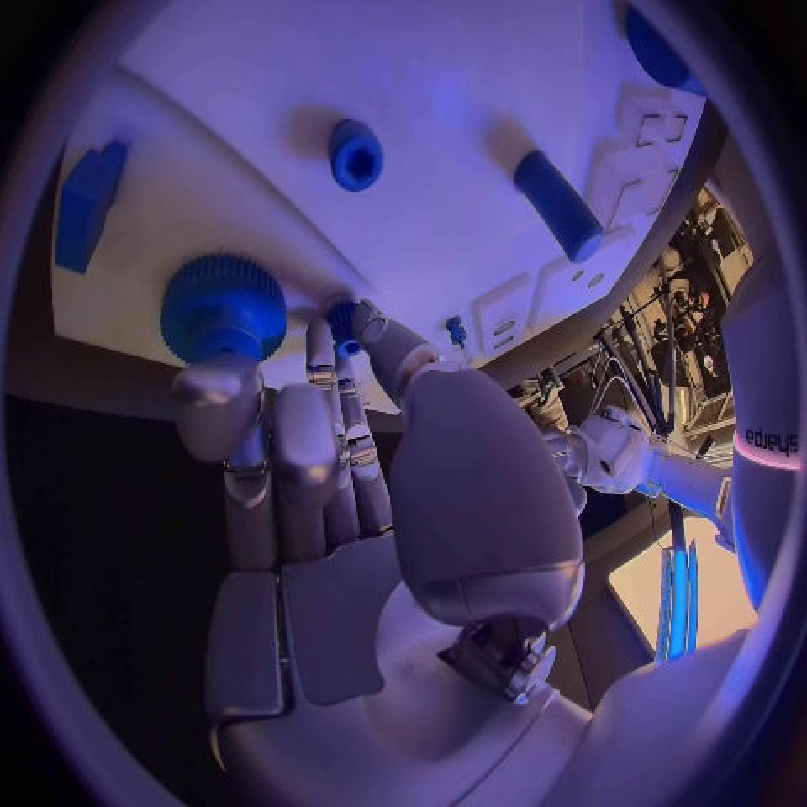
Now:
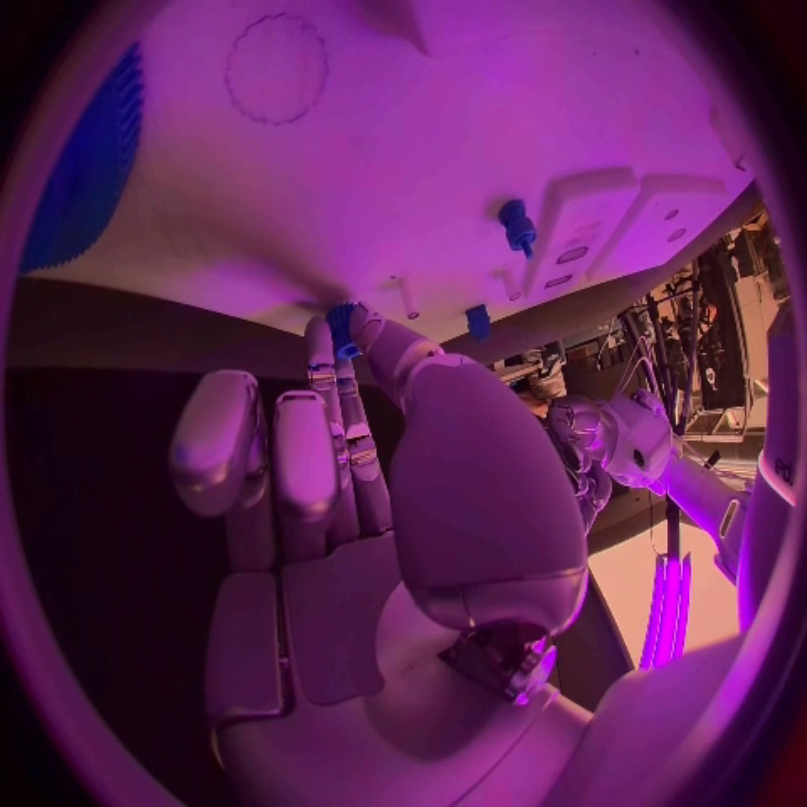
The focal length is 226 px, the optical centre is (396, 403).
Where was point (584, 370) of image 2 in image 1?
[580, 391]
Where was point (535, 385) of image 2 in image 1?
[537, 415]
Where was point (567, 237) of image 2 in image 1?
[494, 322]
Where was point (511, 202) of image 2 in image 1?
[450, 318]
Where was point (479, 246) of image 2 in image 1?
[438, 341]
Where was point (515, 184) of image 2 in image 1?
[448, 310]
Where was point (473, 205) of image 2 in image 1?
[427, 327]
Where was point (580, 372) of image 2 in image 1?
[577, 394]
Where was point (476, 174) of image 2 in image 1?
[424, 315]
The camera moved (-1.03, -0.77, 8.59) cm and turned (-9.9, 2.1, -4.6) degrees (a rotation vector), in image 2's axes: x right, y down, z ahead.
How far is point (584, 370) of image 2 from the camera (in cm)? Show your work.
Match in image 1: (580, 391)
Lens distortion: too large to triangulate
Depth: about 109.0 cm
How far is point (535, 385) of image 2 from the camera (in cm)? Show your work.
Match in image 1: (537, 415)
Lens distortion: too large to triangulate
Depth: about 162.5 cm
